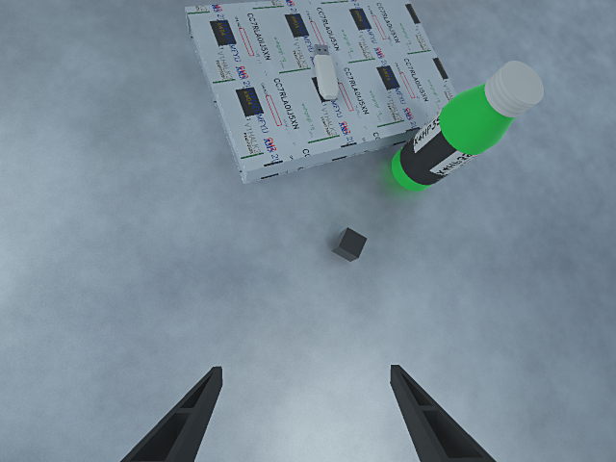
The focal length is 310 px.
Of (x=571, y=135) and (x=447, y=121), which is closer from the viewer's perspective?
(x=447, y=121)

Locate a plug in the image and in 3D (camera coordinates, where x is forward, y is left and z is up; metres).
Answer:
[325,72], at (0.260, -0.015, 0.131)

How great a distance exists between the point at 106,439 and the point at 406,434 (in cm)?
20.1

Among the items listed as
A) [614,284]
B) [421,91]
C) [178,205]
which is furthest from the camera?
[614,284]

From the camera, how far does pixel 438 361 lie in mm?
252

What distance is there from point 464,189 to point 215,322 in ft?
0.839

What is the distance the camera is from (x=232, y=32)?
0.257 m

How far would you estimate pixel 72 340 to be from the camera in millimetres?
197

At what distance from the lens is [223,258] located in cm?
23.2

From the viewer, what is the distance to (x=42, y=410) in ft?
0.605

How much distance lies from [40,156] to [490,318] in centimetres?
37.5

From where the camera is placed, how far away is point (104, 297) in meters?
0.207

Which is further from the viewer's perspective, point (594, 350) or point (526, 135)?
point (526, 135)

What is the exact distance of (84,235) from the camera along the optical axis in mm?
214

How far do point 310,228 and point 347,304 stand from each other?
0.221 ft

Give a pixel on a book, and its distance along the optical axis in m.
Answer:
(285,86), 0.256 m

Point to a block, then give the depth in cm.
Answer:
[349,244], 24.0 cm

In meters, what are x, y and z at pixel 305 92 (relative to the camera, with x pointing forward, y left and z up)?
(0.259, 0.002, 0.114)

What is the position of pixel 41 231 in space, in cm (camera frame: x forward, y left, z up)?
(20.8, 17.7, 0.0)

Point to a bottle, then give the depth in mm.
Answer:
(467,126), 207 mm

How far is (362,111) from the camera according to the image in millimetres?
268
